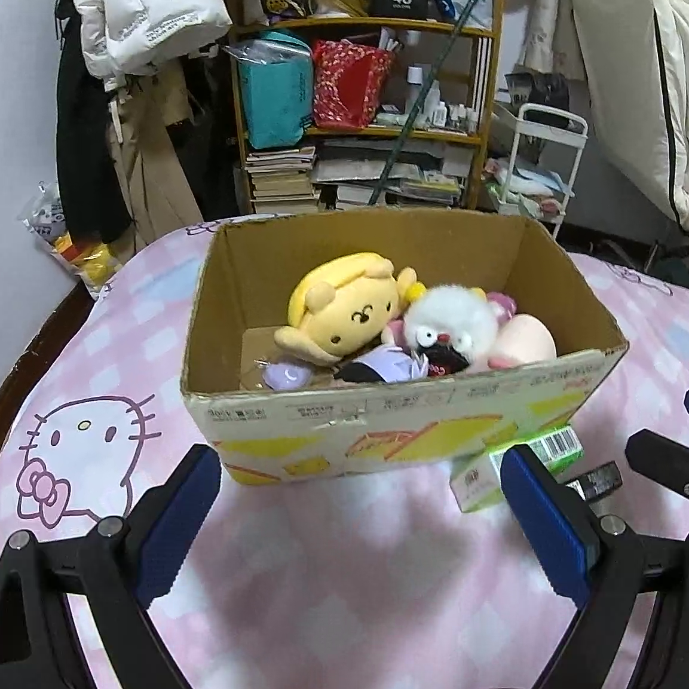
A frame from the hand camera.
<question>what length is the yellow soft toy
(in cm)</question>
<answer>9.2 centimeters</answer>
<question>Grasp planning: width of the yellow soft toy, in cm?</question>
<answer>6.4 centimeters</answer>
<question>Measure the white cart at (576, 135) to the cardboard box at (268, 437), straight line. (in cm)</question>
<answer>93.8 centimeters</answer>
